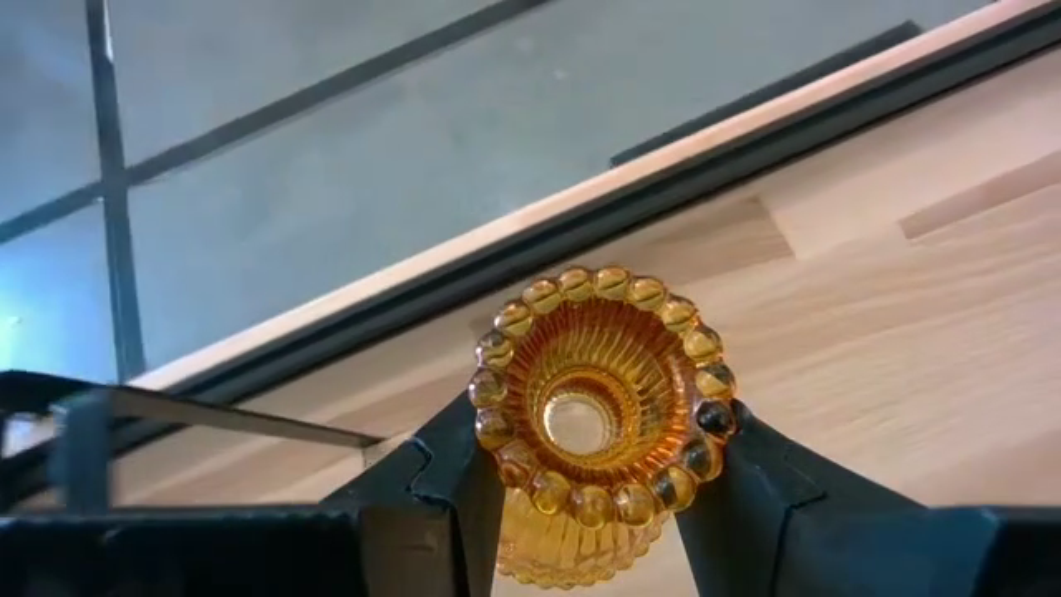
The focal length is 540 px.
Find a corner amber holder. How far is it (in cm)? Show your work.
Location: (602, 378)
Edge pixels: (581, 267), (631, 563)
Size in pixels = sqrt((631 - 581)^2 + (563 - 267)^2) = 300 px
Physical size ≈ 5.2 cm
Distance from the camera = focal length * physical size / size in pixels = 540 * 5.2 / 300 = 9.4 cm
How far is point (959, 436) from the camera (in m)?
0.203
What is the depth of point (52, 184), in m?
1.548
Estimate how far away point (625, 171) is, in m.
0.298
